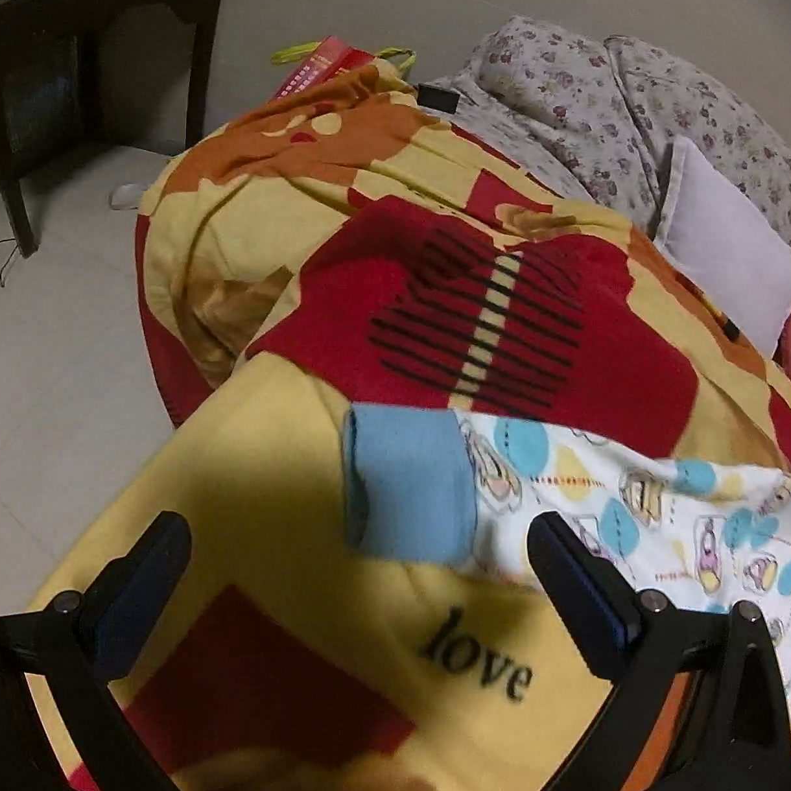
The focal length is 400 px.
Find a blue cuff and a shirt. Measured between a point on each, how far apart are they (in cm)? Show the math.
Blue cuff: at (409, 481), depth ≈ 13.9 cm
Shirt: at (688, 519), depth ≈ 15.9 cm
Offset across the image ≈ 17.1 cm
Depth offset = 15.9 − 13.9 = 2.0 cm
Straight-line distance = √(offset across the image² + depth offset²) = √(17.1² + 2.0²) = 17.2 cm
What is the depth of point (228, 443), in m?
0.151
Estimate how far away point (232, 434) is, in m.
0.154
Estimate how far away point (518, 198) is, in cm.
35.1
